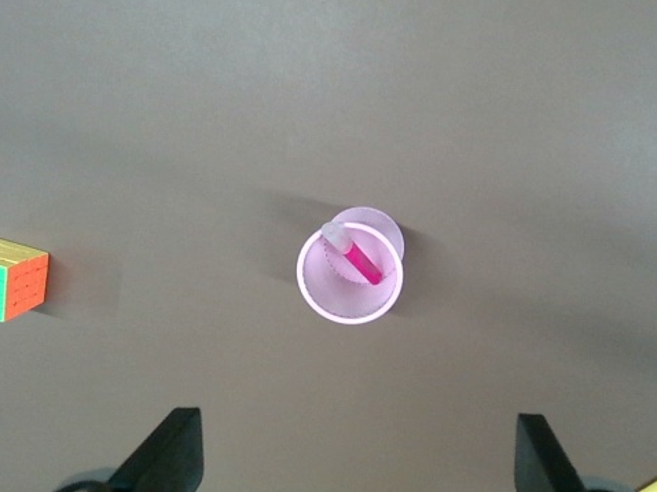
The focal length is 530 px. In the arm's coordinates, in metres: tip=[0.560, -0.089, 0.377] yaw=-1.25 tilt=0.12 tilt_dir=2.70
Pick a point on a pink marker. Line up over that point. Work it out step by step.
Pink marker: pixel (336, 234)
Spot straight below the gripper: (413, 239)
Gap right in the image ~ -0.056 m
Gap up in the image ~ 0.024 m
Image right, in the arm's axes = (cos(yaw), sin(yaw)) = (cos(-1.25), sin(-1.25)) = (0.315, -0.949)
Image up, in the arm's axes = (-sin(yaw), cos(yaw)) = (0.949, 0.315)
Move = gap right * image right + gap up * image up = -0.056 * (0.315, -0.949) + 0.024 * (0.949, 0.315) = (0.005, 0.061) m
Target = tip + move = (0.560, -0.089) + (0.005, 0.061) = (0.565, -0.028) m
Distance to move = sqrt(0.005**2 + 0.061**2) = 0.061 m
Lined up before moving (within 0.02 m)? 0.061 >= 0.02, so no
